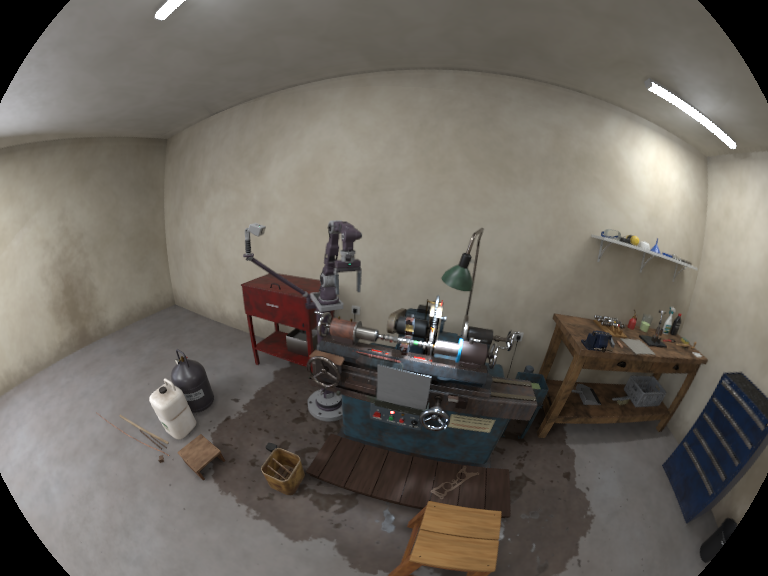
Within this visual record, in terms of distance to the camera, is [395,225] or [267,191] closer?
[395,225]

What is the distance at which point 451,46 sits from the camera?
3.816 ft

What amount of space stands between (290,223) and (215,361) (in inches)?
65.87

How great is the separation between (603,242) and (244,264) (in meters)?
3.558

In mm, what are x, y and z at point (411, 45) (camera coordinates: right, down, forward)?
(192, -1691, 1218)

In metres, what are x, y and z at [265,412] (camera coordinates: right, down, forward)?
(-0.960, 1.008, 1.761)

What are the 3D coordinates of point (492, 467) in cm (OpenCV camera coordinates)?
(75.5, 124.9, 137.2)

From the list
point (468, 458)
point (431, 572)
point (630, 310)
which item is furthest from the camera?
point (630, 310)

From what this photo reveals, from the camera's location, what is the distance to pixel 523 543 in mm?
773

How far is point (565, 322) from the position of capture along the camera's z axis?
165.5 centimetres

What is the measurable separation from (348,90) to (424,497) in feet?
10.045

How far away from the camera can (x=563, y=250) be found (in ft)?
5.514

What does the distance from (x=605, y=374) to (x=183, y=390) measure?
12.447 feet

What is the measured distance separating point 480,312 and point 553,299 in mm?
650

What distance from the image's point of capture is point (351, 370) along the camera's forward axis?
1334mm

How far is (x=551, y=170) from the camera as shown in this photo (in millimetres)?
1536

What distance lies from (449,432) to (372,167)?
78.67 inches

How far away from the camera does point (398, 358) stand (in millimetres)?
1246

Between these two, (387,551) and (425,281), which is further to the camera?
(425,281)

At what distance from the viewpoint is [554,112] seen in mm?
1370

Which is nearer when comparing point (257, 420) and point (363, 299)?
point (257, 420)

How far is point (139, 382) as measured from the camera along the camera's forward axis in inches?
63.99

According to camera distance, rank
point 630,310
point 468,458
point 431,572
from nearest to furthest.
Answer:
1. point 431,572
2. point 468,458
3. point 630,310
